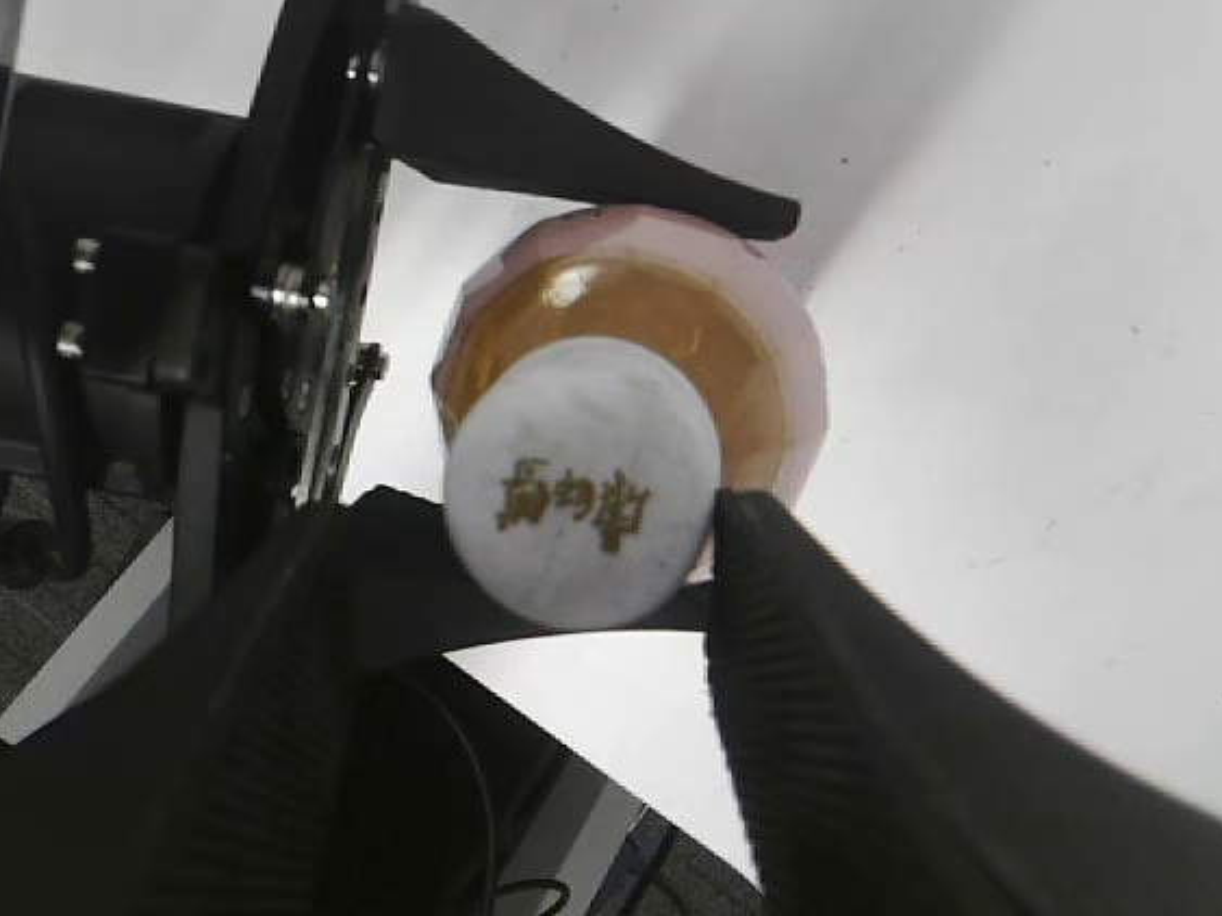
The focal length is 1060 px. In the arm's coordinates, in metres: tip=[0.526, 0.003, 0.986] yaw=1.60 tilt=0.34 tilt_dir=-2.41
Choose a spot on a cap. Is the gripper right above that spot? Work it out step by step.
Cap: pixel (582, 478)
Spot straight below the gripper: (532, 579)
Offset right in the picture ≈ 0.006 m
Offset up in the picture ≈ 0.014 m
Picture right, in the arm's axes = (cos(yaw), sin(yaw)) = (cos(1.60), sin(1.60)) = (-0.029, 1.000)
Picture up, in the arm's axes = (-sin(yaw), cos(yaw)) = (-1.000, -0.029)
Move = offset right · picture right + offset up · picture up = 0.006 · (-0.029, 1.000) + 0.014 · (-1.000, -0.029) = (-0.014, 0.006) m
Goal = tip + move = (0.526, 0.003) + (-0.014, 0.006) = (0.512, 0.009) m
Distance to move = √((-0.014)² + 0.006²) = 0.015 m
Lined up (within 0.02 m)? 0.015 < 0.02, so yes
